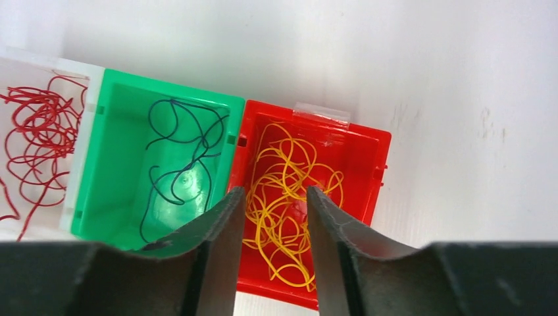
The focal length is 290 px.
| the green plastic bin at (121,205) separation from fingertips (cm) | 20.5 |
